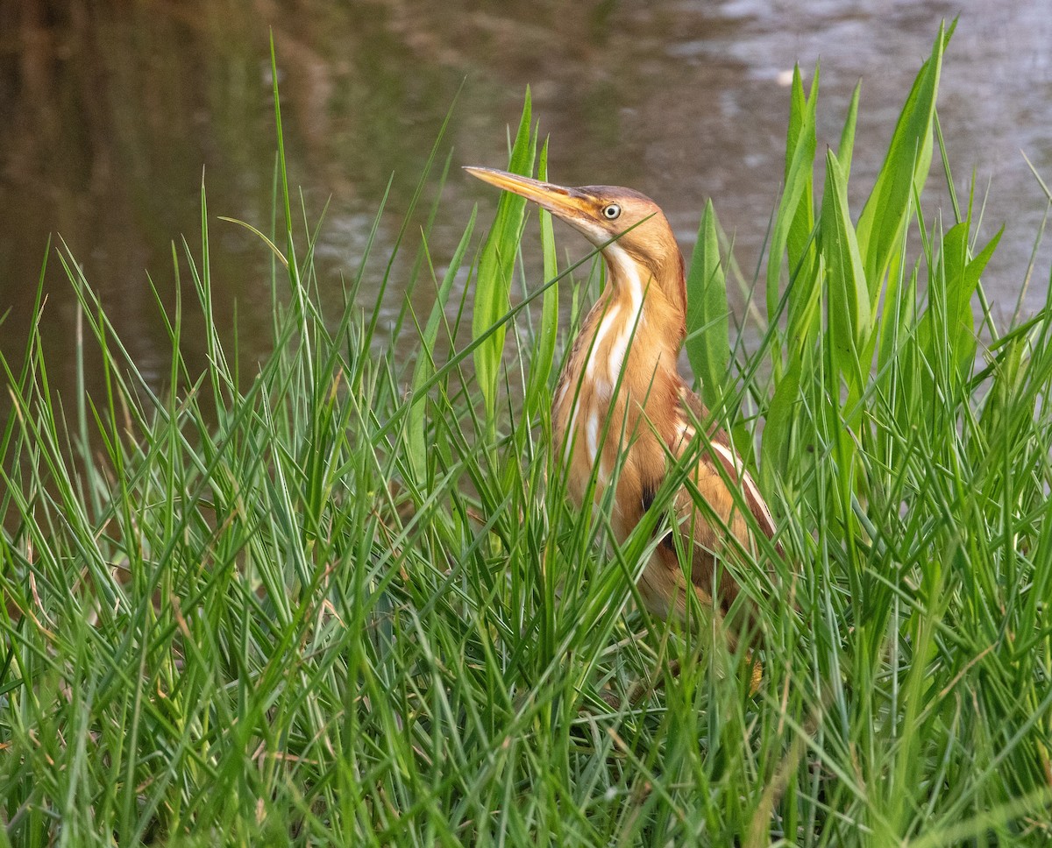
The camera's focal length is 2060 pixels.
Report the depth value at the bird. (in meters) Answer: ~0.743m
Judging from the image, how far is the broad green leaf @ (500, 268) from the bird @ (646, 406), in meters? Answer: ~0.078m
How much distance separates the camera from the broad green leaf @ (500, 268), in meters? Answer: ~0.768m
